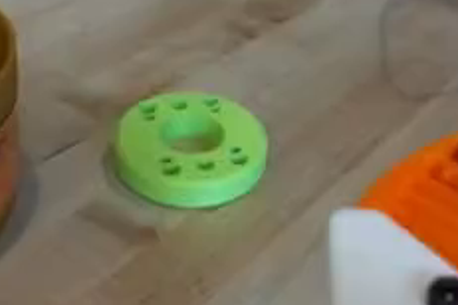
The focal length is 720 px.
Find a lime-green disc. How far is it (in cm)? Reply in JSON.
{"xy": [189, 133], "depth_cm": 44.0}
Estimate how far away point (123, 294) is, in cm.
34.9
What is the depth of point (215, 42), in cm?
54.5
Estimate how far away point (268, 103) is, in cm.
48.9
